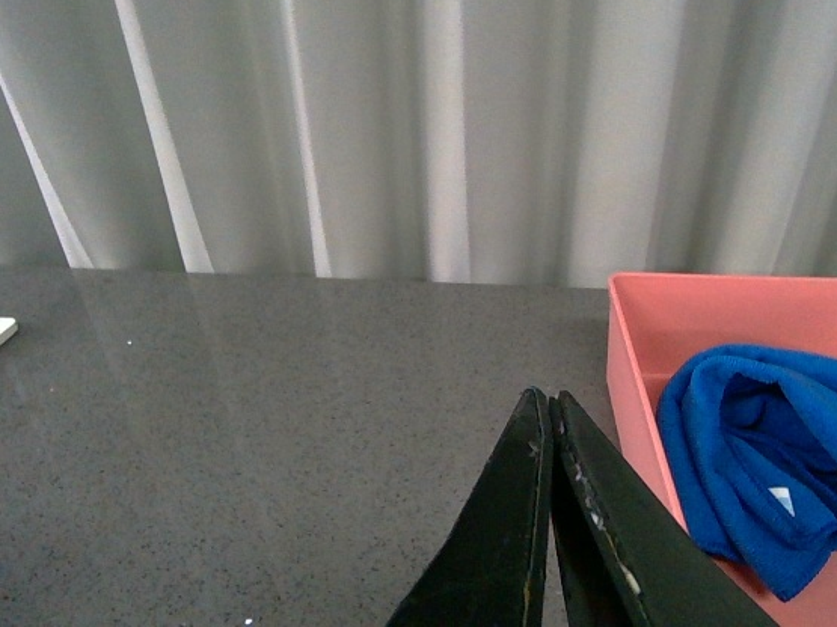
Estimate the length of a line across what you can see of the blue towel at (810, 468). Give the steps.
Actual size ≈ 15.2 cm
Edge pixels: (800, 352), (820, 567)
Apparent size = √((820 - 800)² + (567 - 352)²) = 216 px
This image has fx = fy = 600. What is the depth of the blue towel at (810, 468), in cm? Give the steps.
Distance from the camera = focal length · actual size / apparent size = 600 · 15.2 / 216 = 42.2 cm
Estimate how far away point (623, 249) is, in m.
0.690
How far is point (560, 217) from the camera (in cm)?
70.0
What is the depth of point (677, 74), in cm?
58.2
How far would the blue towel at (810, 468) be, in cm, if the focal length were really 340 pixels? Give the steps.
Distance from the camera = focal length · actual size / apparent size = 340 · 15.2 / 216 = 23.9 cm
